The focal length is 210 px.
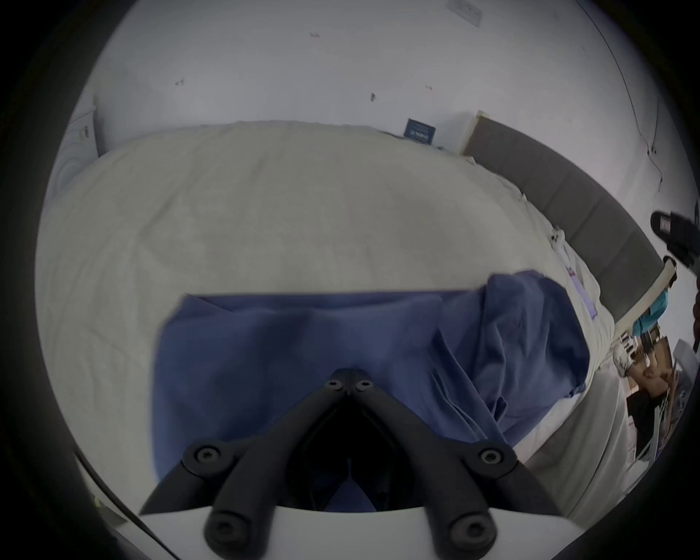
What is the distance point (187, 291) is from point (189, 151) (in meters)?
0.429

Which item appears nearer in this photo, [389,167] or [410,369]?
[410,369]

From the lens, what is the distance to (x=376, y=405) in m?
0.073

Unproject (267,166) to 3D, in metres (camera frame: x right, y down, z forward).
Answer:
(-0.143, -0.197, 0.303)

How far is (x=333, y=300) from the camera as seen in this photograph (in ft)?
0.558

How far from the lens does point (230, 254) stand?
17.4 centimetres

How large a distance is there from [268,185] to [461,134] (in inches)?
49.13

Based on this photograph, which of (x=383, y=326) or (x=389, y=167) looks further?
(x=389, y=167)

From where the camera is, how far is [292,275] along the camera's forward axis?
17.7 centimetres

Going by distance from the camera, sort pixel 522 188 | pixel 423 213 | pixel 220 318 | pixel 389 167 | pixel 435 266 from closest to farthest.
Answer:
pixel 220 318 < pixel 435 266 < pixel 423 213 < pixel 389 167 < pixel 522 188

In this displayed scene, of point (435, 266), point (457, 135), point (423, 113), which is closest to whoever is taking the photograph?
point (435, 266)

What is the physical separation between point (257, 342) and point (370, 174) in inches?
13.71

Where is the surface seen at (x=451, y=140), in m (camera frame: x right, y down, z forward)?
(0.597, -0.827, 0.942)

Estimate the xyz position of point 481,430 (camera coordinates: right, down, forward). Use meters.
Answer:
(0.098, 0.112, 0.107)

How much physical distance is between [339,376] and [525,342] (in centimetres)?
17.7

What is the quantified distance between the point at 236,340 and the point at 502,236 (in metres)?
0.467

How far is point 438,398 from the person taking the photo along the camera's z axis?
0.419ft

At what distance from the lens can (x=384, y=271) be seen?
0.206 m

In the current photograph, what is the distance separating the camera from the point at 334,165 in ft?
1.151

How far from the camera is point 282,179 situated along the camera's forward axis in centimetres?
28.0

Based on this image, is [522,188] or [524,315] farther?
[522,188]

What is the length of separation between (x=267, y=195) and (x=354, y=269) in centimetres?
15.9

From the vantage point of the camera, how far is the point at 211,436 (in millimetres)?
82
